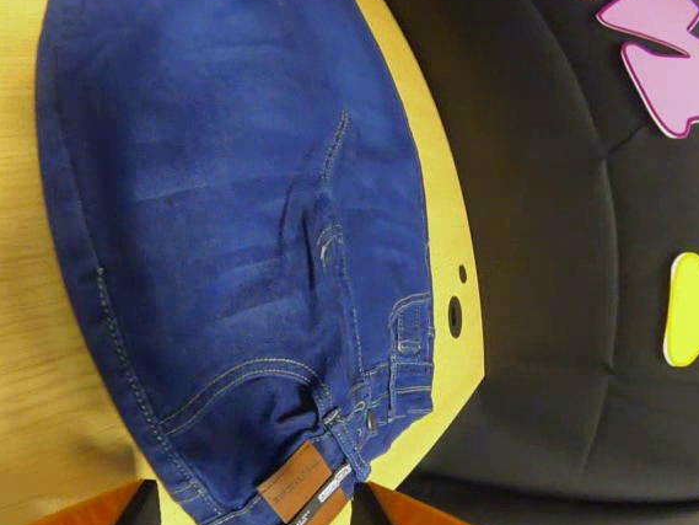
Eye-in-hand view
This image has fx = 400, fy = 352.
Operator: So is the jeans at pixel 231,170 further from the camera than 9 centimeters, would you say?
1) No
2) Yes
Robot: 2
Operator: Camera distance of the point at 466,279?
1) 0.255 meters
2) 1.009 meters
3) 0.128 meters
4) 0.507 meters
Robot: 4
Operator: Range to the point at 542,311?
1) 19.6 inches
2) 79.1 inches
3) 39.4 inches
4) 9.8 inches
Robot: 1
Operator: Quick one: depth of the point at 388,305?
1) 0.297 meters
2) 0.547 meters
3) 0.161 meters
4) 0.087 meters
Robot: 1
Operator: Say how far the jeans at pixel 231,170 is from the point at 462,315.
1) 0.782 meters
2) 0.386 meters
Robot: 2
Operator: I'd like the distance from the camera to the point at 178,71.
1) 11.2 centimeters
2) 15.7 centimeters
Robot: 2
